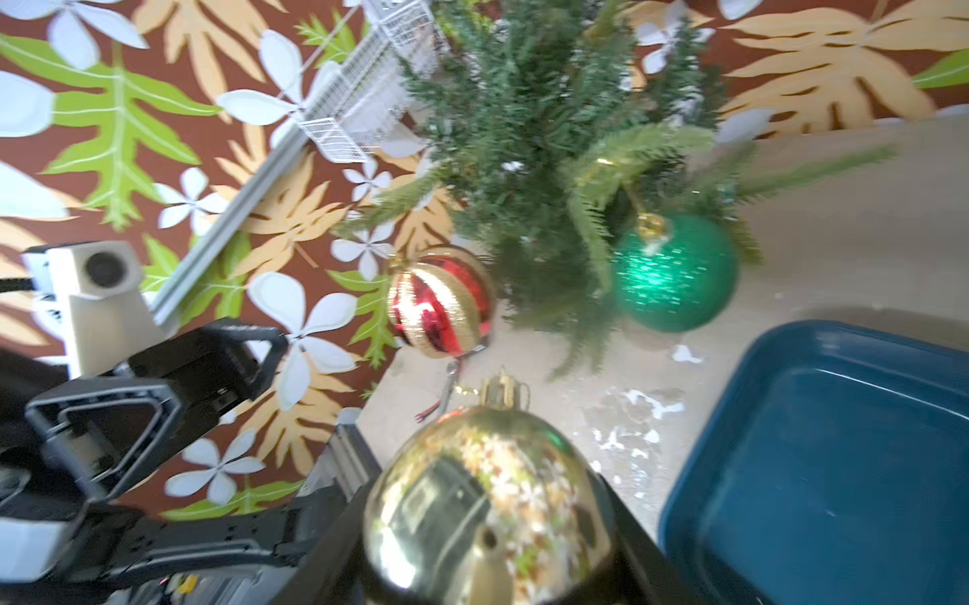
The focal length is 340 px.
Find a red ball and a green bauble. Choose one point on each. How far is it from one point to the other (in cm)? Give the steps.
Red ball: pixel (442, 291), depth ≈ 20.8 cm
Green bauble: pixel (678, 271), depth ≈ 15.3 cm
Offset in the image plane ≈ 11.3 cm
Depth offset = 20.8 − 15.3 = 5.5 cm
Total distance = √(offset in the image plane² + depth offset²) = √(11.3² + 5.5²) = 12.6 cm
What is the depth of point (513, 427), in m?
0.072
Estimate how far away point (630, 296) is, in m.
0.169
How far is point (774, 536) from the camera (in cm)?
28.4
